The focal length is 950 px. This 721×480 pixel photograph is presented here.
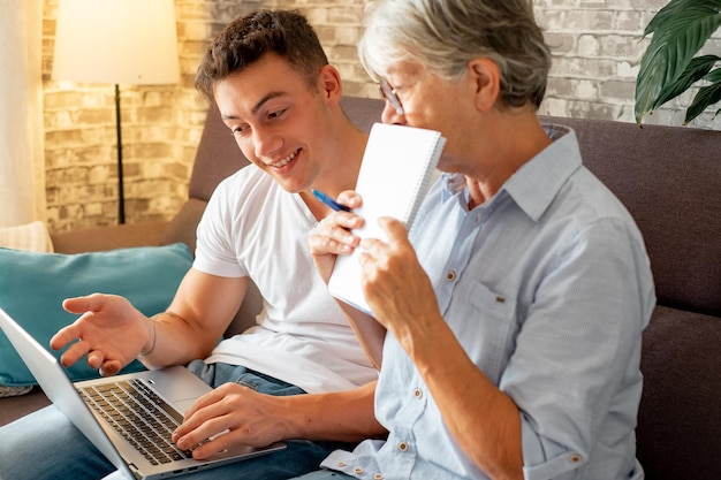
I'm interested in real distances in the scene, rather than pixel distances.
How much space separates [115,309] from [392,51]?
85 centimetres

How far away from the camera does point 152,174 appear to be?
3832mm

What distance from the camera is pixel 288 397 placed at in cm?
163

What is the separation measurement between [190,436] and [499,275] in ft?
1.95

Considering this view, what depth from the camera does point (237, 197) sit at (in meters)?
1.98

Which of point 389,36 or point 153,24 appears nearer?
point 389,36

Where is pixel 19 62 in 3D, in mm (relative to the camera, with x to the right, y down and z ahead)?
(-1093, -568, 3055)

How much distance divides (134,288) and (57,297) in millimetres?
195

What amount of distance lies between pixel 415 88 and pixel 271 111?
0.56 metres

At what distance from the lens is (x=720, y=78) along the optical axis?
5.75 feet

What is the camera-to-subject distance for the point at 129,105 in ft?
12.2

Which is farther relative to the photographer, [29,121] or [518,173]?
[29,121]

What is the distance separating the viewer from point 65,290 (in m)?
2.27

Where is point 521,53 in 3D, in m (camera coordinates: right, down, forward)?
(0.21, -0.24, 1.22)

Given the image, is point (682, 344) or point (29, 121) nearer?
point (682, 344)

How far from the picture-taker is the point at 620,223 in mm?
1142

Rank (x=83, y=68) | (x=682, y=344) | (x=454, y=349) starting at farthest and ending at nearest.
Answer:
(x=83, y=68) → (x=682, y=344) → (x=454, y=349)

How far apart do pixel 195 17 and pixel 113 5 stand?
457mm

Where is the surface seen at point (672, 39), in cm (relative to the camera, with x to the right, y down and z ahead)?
(53, -34, 161)

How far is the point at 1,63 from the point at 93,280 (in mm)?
1059

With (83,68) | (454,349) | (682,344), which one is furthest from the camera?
(83,68)

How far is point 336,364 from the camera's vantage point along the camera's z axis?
5.91 feet

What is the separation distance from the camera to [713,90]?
1.75 m
